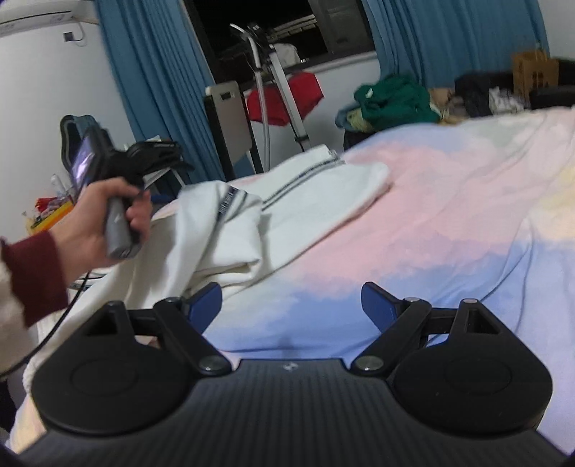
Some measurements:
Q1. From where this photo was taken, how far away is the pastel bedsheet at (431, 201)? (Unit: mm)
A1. 304mm.

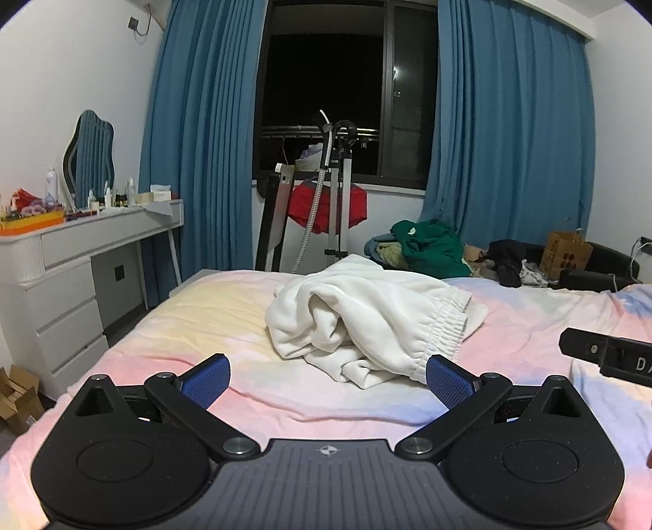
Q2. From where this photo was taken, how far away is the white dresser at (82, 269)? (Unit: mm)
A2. 994mm.

